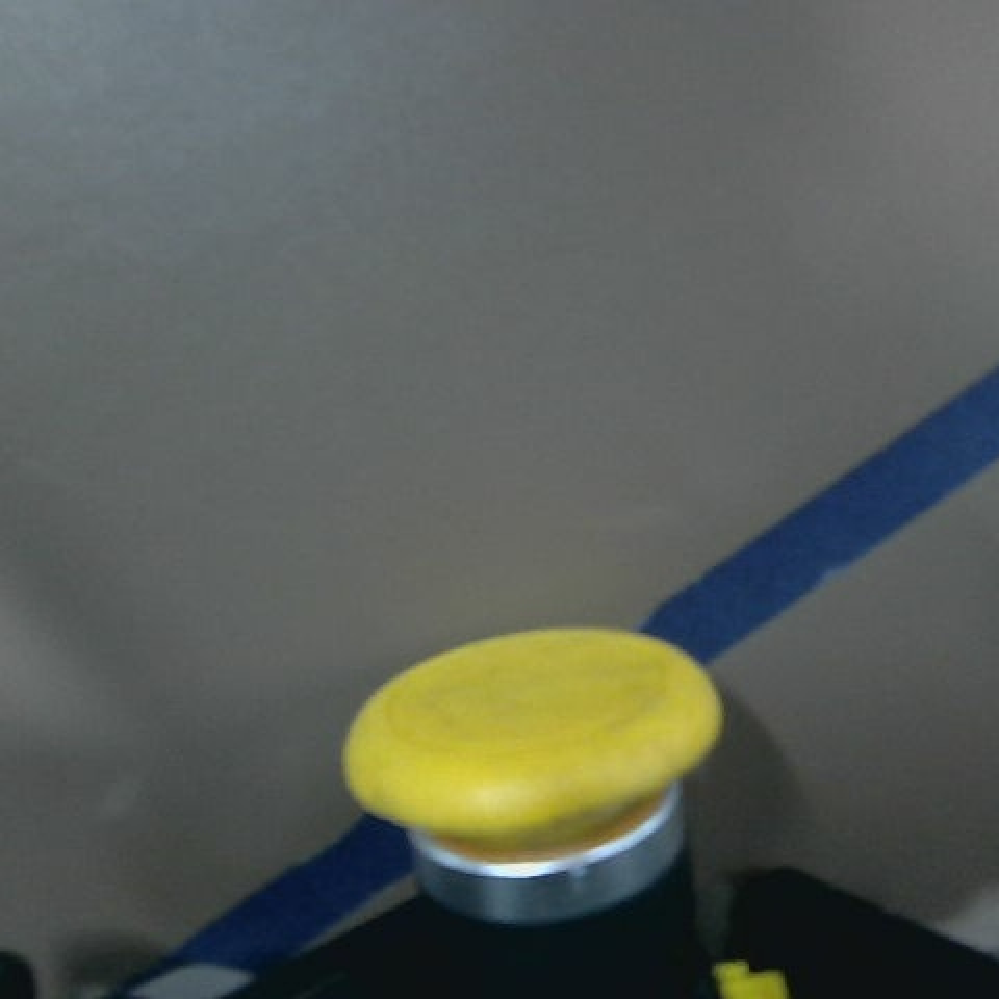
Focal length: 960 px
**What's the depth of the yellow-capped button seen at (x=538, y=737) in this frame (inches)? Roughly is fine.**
About 4 in.

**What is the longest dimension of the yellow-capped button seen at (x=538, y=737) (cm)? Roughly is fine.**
About 4 cm.

